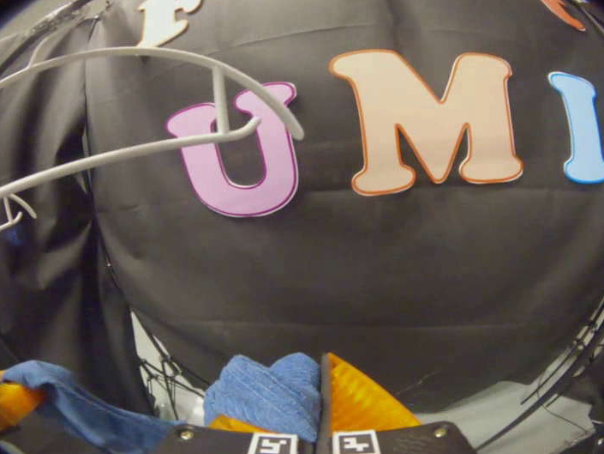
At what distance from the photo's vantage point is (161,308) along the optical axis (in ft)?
2.174

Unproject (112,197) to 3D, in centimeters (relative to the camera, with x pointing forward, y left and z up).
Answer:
(59.8, 50.3, 9.8)

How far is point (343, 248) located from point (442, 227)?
0.202 metres

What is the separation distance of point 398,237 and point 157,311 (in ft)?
2.194

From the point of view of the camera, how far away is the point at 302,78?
0.437 metres

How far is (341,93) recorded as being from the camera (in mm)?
431

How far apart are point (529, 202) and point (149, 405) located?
1.391m

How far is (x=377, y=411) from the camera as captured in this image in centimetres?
7.9

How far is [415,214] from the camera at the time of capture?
0.478 metres

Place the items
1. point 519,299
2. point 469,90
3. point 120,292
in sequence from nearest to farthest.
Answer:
point 469,90 → point 519,299 → point 120,292

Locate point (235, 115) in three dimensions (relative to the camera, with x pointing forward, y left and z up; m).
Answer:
(0.489, 0.132, 0.251)

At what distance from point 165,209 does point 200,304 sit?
285mm

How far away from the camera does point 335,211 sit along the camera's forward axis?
0.513 meters

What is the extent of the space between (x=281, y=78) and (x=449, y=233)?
462mm

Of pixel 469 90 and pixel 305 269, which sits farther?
pixel 305 269

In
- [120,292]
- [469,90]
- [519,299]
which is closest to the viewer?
[469,90]

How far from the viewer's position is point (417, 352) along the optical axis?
57.4 cm

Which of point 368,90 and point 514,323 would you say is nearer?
point 368,90

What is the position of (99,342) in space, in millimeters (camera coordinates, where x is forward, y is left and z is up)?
(592, 626, -377)

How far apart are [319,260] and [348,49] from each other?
1.569 feet

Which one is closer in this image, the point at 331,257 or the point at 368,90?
the point at 368,90

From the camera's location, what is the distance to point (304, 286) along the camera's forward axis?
575 mm

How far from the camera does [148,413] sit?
27.47 inches
